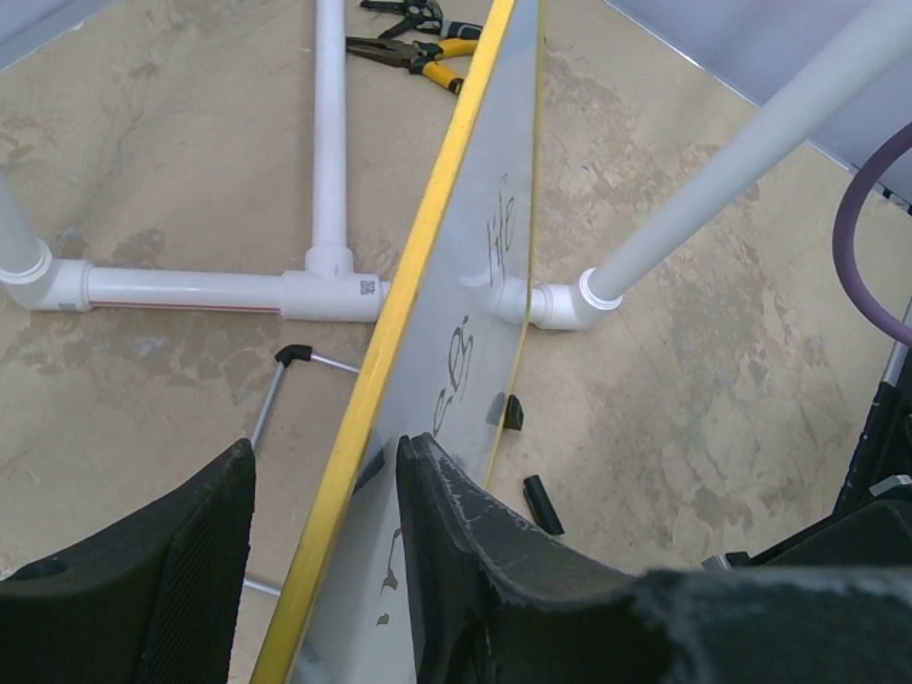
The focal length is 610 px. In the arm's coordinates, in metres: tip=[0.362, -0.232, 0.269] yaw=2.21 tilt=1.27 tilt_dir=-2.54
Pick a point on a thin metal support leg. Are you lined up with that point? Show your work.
Thin metal support leg: at (277, 381)
Going straight down, the gripper lands at: (337, 447)
Offset right in the picture ~ -0.017 m
Offset up in the picture ~ 0.111 m
Picture right, in the arm's axes = (cos(yaw), sin(yaw)) = (cos(2.21), sin(2.21)) = (-0.597, 0.803)
Picture up, in the arm's axes = (-sin(yaw), cos(yaw)) = (-0.803, -0.597)
Move = offset right * picture right + offset up * picture up = -0.017 * (-0.597, 0.803) + 0.111 * (-0.803, -0.597) = (-0.079, -0.080) m
Target = tip + move = (0.362, -0.232) + (-0.079, -0.080) = (0.283, -0.312) m
Distance to move = sqrt((-0.079)**2 + (-0.080)**2) = 0.112 m
Lined up (within 0.02 m)? 0.112 >= 0.02, so no
